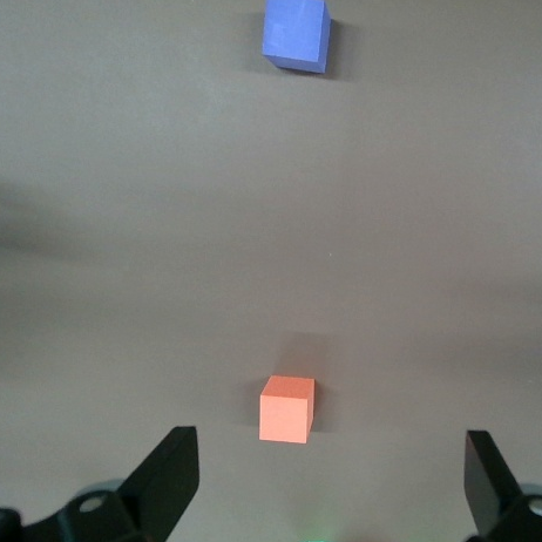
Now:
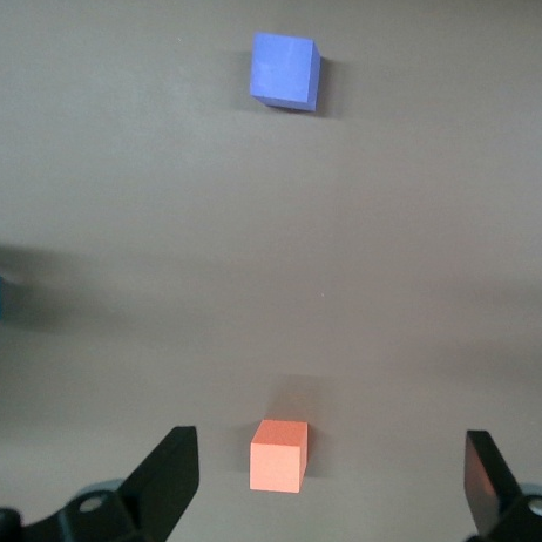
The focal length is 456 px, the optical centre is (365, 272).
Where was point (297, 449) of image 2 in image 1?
[304, 402]
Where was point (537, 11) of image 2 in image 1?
out of view
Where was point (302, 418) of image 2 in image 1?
[309, 374]
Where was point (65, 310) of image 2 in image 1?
[82, 267]
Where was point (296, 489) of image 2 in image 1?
[303, 440]
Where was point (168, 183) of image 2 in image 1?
[181, 143]
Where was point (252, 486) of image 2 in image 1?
[262, 436]
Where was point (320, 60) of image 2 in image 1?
[331, 21]
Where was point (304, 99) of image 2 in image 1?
[314, 59]
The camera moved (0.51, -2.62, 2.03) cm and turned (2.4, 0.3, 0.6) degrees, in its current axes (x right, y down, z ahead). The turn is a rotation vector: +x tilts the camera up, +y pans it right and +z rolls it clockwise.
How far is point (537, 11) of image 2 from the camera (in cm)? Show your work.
Match in image 1: out of view, so can't triangulate
Estimated depth ≈ 49.0 cm
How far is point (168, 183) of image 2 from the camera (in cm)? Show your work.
Match in image 1: (181, 143)
Lens distortion: small
Corrected for the turn = (181, 143) rotated by (-2.4, -0.3, -0.6) degrees = (179, 165)
Shift in y = 165 - 183 = -18 px
Pixels from centre = 165 - 272 = -107 px
Depth = (focal length × move down - pixels from centre × move ahead) / shift = (456 × (-2.62) - (-107) × 2.03) / (-18) = (-1194.72 - (-217.21)) / (-18) = -977.51 / (-18) = 54.3 cm
